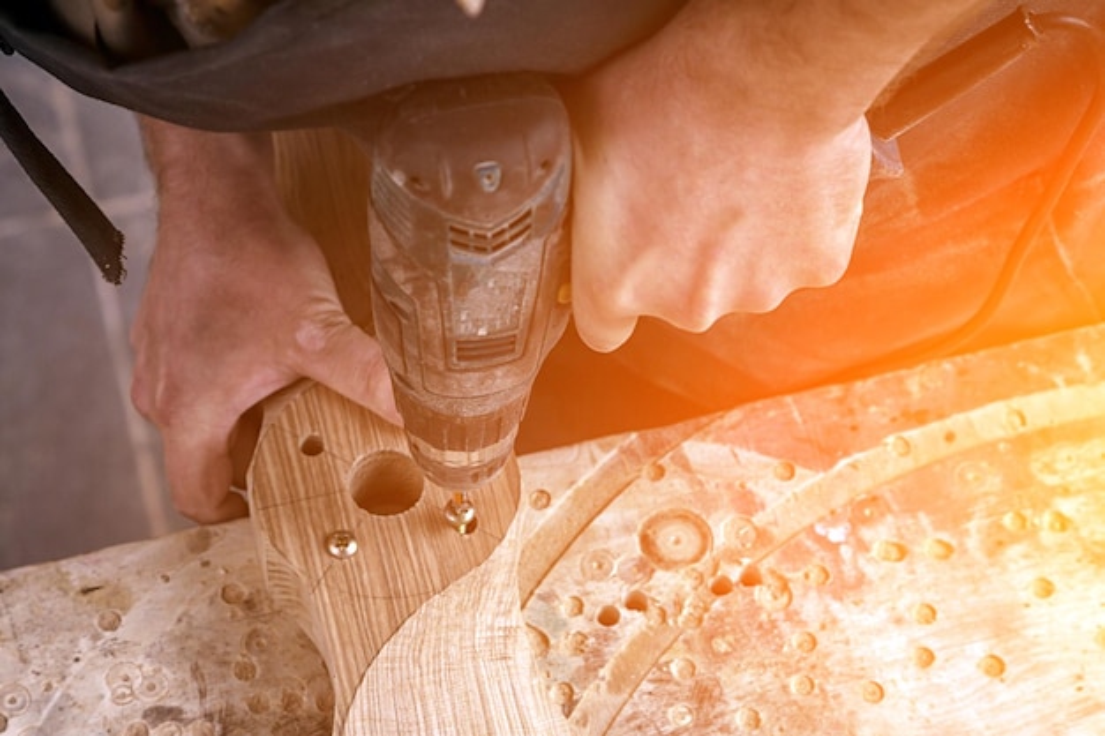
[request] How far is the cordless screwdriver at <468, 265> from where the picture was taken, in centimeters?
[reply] roughly 65.2cm
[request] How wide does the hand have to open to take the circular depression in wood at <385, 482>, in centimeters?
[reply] roughly 3.7cm
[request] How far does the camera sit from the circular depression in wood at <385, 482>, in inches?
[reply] roughly 32.9in
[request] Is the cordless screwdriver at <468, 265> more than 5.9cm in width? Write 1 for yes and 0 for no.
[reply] 1
